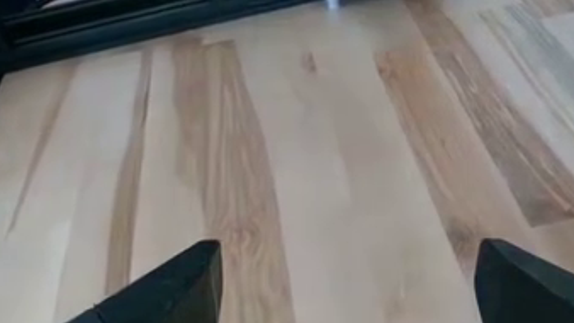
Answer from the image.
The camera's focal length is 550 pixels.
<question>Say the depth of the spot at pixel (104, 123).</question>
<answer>43.2 centimetres</answer>
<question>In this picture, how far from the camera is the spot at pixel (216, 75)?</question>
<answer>45.0 centimetres</answer>
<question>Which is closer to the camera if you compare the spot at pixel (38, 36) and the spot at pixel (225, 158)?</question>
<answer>The spot at pixel (225, 158)</answer>
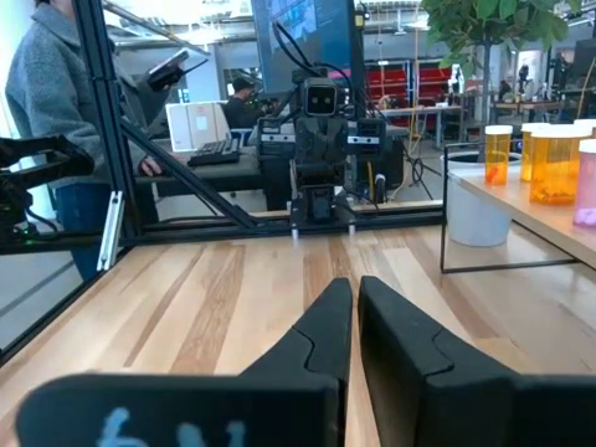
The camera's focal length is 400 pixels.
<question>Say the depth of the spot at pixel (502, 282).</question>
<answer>49.5 centimetres</answer>
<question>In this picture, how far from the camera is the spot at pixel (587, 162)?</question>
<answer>29.0 centimetres</answer>
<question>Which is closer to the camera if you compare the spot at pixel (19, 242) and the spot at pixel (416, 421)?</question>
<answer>The spot at pixel (416, 421)</answer>
